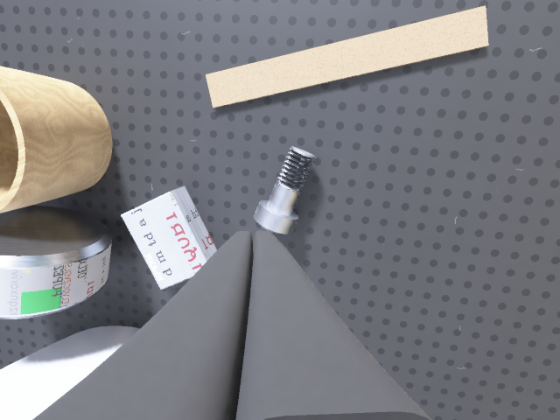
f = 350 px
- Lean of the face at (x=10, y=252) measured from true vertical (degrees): 2 deg
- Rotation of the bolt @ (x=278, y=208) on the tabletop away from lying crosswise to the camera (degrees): 68 deg
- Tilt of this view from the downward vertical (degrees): 16 deg
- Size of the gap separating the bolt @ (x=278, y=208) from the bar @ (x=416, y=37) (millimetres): 32 mm
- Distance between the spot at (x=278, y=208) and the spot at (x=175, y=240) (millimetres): 67 mm
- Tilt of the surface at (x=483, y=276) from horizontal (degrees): 0 deg
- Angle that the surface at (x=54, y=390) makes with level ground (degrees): 83 deg
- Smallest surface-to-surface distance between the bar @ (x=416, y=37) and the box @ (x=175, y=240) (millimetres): 53 mm
